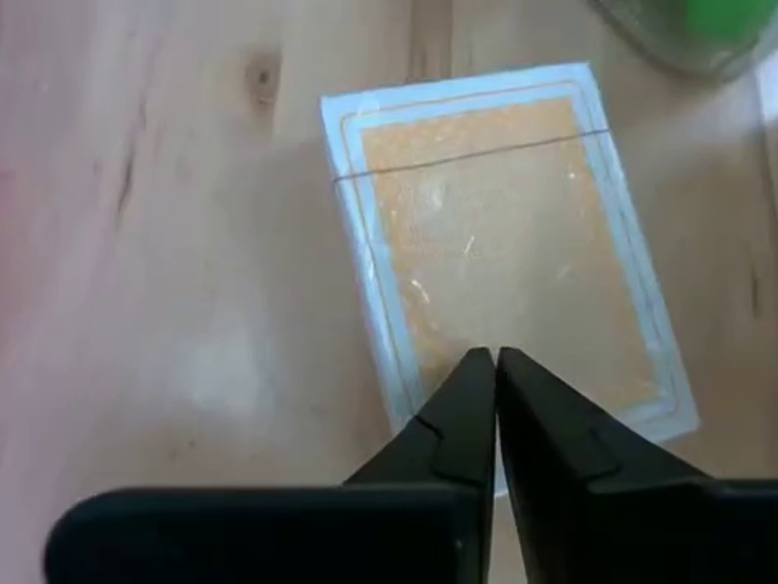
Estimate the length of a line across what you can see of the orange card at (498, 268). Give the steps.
Real span ≈ 6.6 cm
Opposite edges: (363, 299), (642, 236)
Apparent span = √((642 - 363)² + (299 - 236)²) = 286 px
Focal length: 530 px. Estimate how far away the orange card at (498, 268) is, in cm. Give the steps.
Distance = focal length · real span / apparent span = 530 · 6.6 / 286 = 12.2 cm
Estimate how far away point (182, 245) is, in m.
0.124
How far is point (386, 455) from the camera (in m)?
0.065
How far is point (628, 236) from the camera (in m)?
0.122
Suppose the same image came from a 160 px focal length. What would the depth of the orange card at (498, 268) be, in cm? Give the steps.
Distance = focal length · real span / apparent span = 160 · 6.6 / 286 = 3.7 cm
